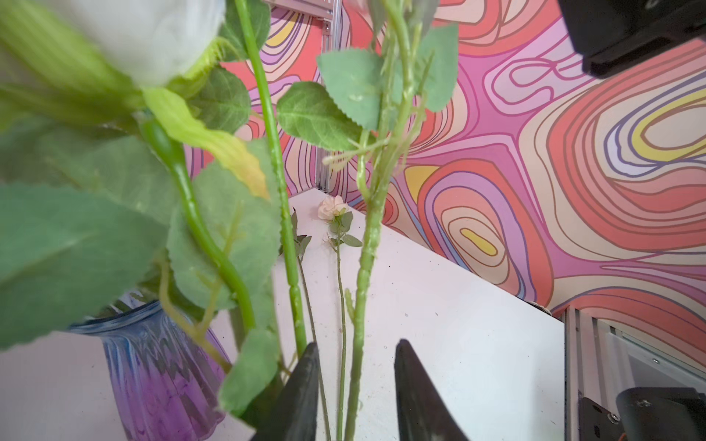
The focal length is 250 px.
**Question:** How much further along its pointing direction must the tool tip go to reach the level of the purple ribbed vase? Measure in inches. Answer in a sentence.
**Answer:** Along the tool axis, the purple ribbed vase sits beyond the tool tip by 3.1 inches.

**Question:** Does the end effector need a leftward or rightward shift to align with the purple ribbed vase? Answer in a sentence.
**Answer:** The lateral correction needed for the purple ribbed vase is to the left.

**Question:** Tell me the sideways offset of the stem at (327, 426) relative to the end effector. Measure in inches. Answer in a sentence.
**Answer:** Relative to the jaws, the side-to-side position of the stem at (327, 426) is 1.3 inches to the left.

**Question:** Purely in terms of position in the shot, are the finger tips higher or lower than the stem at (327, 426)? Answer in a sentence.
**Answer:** The finger tips are higher in the shot.

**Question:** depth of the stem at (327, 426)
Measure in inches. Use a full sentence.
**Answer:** The distance between the camera and the stem at (327, 426) comes out to 12.0 inches.

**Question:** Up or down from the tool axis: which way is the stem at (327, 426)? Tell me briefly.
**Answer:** Shift down.

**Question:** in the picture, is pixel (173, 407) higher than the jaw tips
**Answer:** No.

